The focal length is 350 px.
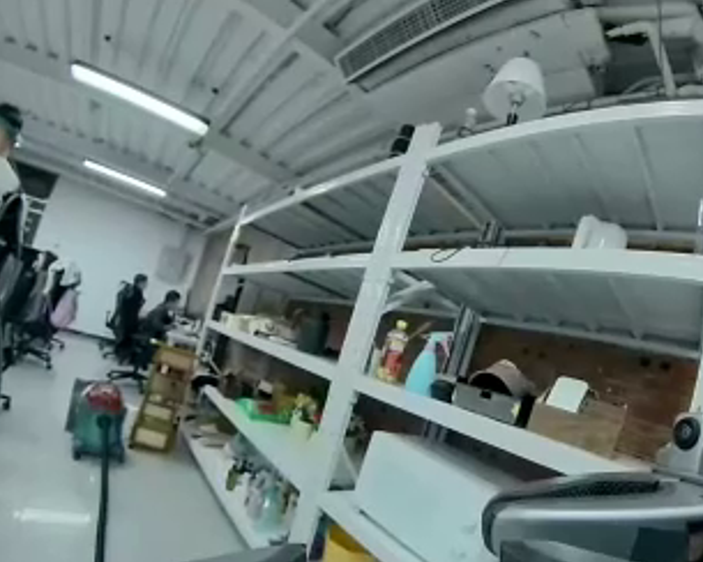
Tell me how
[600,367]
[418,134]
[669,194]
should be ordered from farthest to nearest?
[418,134]
[600,367]
[669,194]

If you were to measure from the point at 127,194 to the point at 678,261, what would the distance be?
7489 millimetres

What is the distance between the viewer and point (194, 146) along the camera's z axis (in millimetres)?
3432

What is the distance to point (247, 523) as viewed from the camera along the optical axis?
4.671 feet

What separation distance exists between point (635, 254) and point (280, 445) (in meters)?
1.570

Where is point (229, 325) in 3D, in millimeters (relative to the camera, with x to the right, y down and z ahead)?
(-859, 290, 2425)

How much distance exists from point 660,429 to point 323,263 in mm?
1554

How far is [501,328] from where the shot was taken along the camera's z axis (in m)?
1.551

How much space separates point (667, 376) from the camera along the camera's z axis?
951mm

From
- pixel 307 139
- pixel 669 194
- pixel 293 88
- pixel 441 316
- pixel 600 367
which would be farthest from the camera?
pixel 307 139

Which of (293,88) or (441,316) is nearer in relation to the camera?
(441,316)

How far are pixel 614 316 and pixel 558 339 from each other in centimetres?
36.3

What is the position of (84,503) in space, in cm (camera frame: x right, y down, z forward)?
(-141.3, 101.0, 133.7)

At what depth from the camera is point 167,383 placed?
251.8cm

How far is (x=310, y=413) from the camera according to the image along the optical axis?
70.80 inches

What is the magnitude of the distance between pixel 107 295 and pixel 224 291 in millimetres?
4584

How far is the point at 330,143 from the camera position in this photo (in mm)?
3577

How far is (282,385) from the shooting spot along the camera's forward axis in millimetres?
2547

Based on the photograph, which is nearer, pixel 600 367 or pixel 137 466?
pixel 600 367

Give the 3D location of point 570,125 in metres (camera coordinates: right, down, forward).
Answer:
(0.622, -0.498, 0.928)

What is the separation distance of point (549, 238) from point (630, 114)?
0.777 metres

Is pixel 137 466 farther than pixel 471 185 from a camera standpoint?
Yes

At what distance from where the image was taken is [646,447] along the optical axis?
900mm
